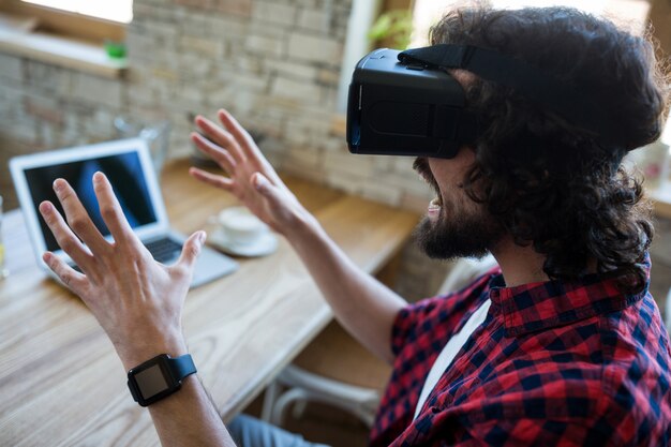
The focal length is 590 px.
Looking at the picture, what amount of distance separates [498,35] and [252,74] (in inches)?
57.0

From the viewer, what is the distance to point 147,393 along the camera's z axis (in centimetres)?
80

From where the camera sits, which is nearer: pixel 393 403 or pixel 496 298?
pixel 496 298

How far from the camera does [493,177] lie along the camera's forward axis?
0.84 metres

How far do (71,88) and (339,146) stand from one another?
134 centimetres

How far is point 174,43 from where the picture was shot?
7.41 ft

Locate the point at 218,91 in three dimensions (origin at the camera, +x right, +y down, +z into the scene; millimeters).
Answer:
(-445, -499, 2234)

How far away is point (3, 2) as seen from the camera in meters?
2.95

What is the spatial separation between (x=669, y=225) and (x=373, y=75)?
4.30 ft

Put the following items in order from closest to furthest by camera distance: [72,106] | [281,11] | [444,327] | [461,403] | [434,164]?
[461,403] < [434,164] < [444,327] < [281,11] < [72,106]

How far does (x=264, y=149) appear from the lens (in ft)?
7.00

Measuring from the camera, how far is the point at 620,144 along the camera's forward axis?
0.80m

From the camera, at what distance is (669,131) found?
5.79 ft

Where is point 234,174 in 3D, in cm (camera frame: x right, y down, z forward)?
(-22, -11, 128)

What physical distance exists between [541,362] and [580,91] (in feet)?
1.17

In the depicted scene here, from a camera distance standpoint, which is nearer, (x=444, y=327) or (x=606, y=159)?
(x=606, y=159)

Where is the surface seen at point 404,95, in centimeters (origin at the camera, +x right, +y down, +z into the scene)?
(10, -18, 85)

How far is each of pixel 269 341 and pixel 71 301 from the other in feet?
1.35

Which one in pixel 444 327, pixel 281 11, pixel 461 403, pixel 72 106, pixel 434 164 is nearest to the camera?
pixel 461 403

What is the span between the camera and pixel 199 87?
2.27 m

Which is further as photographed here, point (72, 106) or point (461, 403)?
point (72, 106)

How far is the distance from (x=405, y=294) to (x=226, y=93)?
3.29ft

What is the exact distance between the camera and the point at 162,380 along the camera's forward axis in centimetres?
80
